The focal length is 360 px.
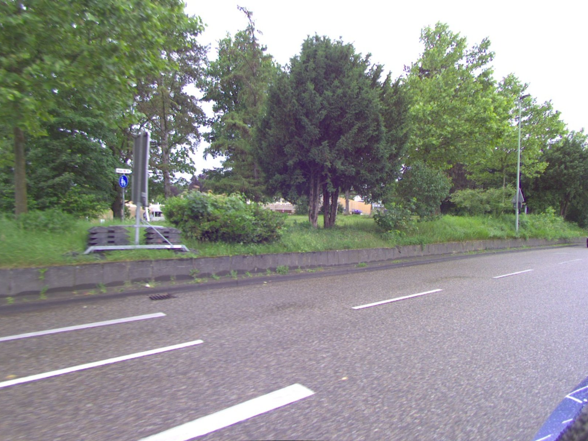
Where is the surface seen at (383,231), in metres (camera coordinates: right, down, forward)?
(3.91, 0.46, 16.02)

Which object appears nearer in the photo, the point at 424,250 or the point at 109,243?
the point at 109,243

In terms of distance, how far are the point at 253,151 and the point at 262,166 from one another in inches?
26.0

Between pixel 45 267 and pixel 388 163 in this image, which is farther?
pixel 388 163

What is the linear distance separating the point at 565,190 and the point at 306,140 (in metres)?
30.9

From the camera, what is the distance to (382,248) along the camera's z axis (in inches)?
527

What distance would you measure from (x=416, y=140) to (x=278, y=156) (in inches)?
281

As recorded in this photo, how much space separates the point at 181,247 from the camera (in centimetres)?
896

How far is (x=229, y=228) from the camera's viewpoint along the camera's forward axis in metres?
9.68

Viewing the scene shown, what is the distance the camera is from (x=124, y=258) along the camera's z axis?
7.80 m

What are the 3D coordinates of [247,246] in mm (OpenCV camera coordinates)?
(-1286, 703, 10130)

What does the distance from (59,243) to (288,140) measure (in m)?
8.99

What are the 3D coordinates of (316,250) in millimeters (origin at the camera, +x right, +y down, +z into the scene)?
(707, 892, 11317)

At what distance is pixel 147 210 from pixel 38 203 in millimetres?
16747

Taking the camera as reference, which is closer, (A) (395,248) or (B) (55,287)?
(B) (55,287)

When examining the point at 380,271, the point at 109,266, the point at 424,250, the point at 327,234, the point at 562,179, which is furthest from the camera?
the point at 562,179

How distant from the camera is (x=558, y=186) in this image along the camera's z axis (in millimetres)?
33329

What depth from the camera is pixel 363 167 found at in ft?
43.1

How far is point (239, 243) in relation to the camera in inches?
391

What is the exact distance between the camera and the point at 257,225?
10.6 meters

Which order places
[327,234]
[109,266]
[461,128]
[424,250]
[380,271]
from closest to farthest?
[109,266], [380,271], [327,234], [424,250], [461,128]

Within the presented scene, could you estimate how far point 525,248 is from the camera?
20.9 metres

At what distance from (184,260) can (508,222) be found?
2244cm
